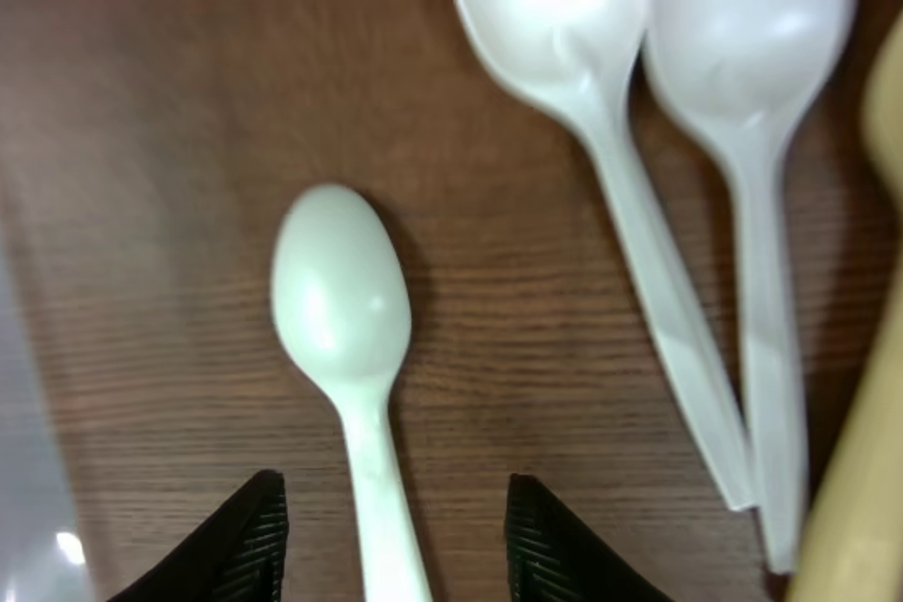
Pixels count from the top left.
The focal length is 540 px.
Q1. A vertical partition drawn in the image halfway between the white spoon @ (341, 306) and the thin white utensil @ (739, 52) splits the picture in two. Which part holds the white spoon @ (341, 306): left or right? Format: JSON
A1. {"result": "left"}

Q2. Suppose the thin white utensil @ (739, 52) gets towed away from the white spoon @ (341, 306). Which side of the thin white utensil @ (739, 52) is at the back, left or right? Format: JSON
A2. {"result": "left"}

Q3. Plotting raw top-origin pixel (x, y) centers on a standard y-up chart, which point sits nearer the chart's bottom, the white spoon @ (341, 306) or the thin white utensil @ (739, 52)? Format: JSON
A3. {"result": "the thin white utensil"}

